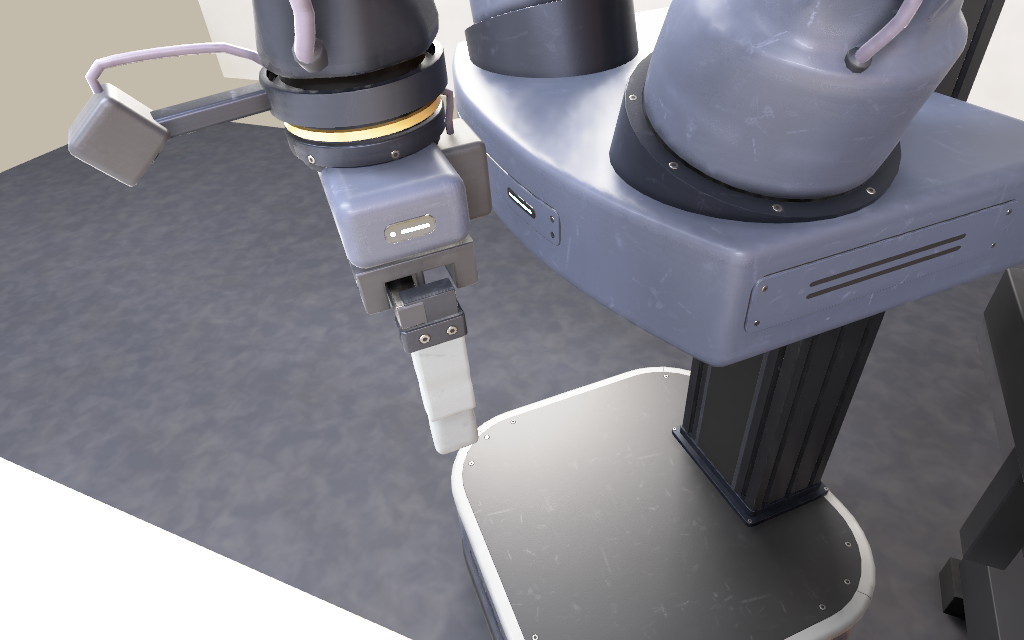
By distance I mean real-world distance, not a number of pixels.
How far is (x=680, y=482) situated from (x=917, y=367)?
2.744 feet

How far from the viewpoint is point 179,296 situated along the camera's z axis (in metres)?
1.778

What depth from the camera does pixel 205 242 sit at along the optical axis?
2.018m

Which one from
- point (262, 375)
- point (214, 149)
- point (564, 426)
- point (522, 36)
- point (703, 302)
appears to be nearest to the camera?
point (703, 302)

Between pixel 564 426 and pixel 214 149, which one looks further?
pixel 214 149

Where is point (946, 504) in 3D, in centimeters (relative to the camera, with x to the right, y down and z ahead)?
(76.9, 32.6, 110.3)

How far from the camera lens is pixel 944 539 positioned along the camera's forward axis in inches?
41.36

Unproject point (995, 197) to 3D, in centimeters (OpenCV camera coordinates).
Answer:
(27.4, -6.9, 35.3)

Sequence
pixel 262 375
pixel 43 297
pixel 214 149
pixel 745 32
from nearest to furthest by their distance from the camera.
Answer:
pixel 745 32 → pixel 262 375 → pixel 43 297 → pixel 214 149

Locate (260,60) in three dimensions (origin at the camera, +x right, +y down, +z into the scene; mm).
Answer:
(-88, -91, 219)

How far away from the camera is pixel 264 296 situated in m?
1.751

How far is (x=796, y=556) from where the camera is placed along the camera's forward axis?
2.544 feet

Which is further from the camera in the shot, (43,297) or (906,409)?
(43,297)

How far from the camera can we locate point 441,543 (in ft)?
3.619

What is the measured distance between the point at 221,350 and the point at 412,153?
1.512 meters

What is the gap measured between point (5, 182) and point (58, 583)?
2.980 m

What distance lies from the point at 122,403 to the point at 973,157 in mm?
1615

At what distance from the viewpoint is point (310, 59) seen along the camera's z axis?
19.8cm

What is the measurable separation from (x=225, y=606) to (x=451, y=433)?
0.115 m

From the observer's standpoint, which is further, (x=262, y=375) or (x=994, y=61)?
(x=994, y=61)

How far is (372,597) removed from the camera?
1032 mm

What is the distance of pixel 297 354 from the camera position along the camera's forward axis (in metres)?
1.541

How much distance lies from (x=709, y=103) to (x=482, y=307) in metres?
1.361
